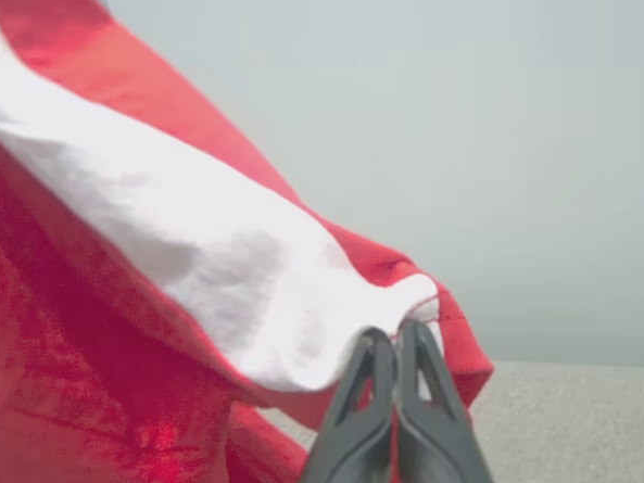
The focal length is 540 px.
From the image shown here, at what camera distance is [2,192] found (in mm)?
153

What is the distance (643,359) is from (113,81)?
636 millimetres

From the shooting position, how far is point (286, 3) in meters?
0.675

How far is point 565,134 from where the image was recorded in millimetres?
554

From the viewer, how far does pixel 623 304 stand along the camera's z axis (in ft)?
1.890

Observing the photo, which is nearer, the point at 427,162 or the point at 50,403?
the point at 50,403

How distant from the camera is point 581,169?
55.6 cm

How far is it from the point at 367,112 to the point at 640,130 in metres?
0.307

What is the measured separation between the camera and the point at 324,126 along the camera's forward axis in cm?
70.8

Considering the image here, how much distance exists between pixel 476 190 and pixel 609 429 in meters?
0.383

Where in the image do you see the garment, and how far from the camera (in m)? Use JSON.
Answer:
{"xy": [19, 271], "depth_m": 0.155}

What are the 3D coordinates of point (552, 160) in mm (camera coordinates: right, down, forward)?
(250, -89, 569)

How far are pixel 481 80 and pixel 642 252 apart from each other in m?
0.256

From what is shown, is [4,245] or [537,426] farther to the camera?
[537,426]

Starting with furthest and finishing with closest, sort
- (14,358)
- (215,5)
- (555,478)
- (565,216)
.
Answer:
(215,5) → (565,216) → (555,478) → (14,358)

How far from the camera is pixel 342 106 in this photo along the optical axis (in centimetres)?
68.5

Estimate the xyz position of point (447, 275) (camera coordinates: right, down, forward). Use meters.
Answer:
(0.164, 0.044, 0.688)

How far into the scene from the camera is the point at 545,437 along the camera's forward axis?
0.958 ft
